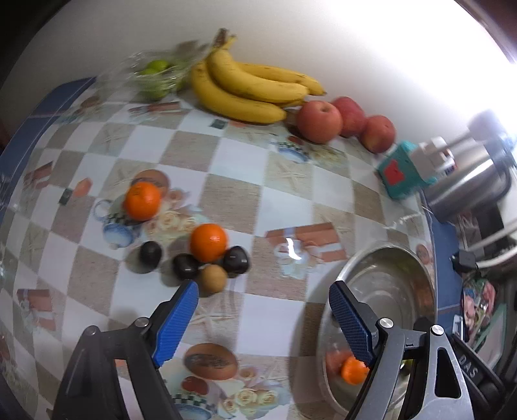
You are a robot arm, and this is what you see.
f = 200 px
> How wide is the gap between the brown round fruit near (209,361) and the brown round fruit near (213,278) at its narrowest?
5 centimetres
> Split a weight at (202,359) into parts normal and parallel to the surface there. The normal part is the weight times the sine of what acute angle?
89 degrees
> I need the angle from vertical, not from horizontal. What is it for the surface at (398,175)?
2 degrees
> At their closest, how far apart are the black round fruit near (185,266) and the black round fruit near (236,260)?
2 centimetres
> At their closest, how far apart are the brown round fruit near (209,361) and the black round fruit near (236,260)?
7 centimetres
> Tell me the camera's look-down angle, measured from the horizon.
62 degrees
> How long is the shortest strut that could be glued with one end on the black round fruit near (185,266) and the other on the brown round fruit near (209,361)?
6 centimetres
